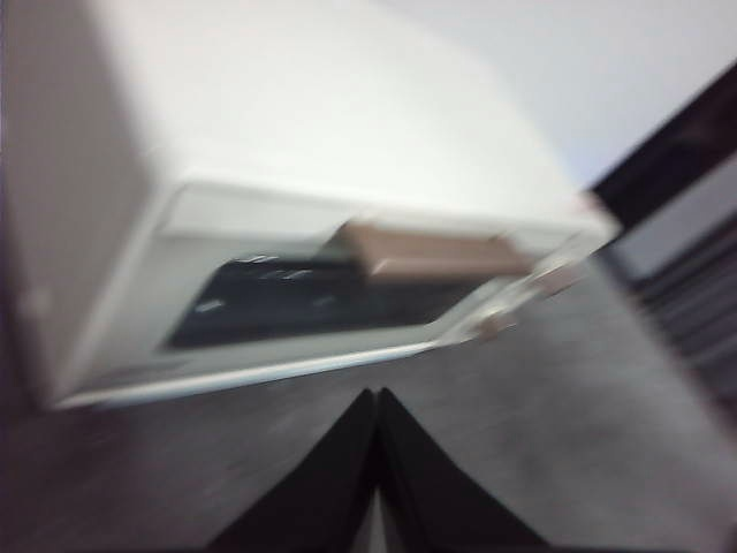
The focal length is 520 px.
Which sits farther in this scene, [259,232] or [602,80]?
[602,80]

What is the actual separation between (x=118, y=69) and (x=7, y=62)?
15.5 centimetres

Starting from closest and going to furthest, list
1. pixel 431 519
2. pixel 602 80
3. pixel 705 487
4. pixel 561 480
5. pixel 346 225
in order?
pixel 431 519 → pixel 346 225 → pixel 561 480 → pixel 705 487 → pixel 602 80

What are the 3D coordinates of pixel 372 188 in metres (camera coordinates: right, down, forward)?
(-0.002, -0.038, 0.221)

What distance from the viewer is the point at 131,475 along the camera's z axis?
29.3 cm

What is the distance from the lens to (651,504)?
601 millimetres

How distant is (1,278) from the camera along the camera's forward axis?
1.026 feet

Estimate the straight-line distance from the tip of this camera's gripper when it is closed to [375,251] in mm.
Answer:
105

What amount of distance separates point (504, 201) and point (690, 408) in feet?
2.398

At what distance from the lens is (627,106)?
125.0 cm

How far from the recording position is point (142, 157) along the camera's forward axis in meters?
0.164

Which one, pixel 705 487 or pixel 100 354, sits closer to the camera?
pixel 100 354

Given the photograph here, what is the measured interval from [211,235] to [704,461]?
32.26 inches

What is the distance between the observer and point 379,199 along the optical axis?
0.725 feet

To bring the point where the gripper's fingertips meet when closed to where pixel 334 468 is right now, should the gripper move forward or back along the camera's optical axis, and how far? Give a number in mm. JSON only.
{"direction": "back", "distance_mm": 38}

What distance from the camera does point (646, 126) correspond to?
4.512ft

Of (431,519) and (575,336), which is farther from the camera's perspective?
(575,336)

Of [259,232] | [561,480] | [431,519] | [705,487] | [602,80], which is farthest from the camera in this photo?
[602,80]

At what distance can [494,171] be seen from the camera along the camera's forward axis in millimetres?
323

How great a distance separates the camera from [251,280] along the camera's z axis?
9.27 inches

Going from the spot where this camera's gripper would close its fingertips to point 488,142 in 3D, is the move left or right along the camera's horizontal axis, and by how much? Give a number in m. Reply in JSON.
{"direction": "right", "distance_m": 0.074}

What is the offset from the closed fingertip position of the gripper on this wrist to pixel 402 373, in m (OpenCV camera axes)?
(0.022, 0.059, 0.354)

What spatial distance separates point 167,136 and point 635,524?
0.600 metres

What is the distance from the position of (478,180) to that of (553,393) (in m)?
0.400

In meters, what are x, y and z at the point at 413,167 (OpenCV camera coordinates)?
(0.018, -0.054, 0.257)

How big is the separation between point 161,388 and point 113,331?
0.280ft

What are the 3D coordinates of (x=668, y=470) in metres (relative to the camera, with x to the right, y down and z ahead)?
(0.374, 0.249, 0.675)
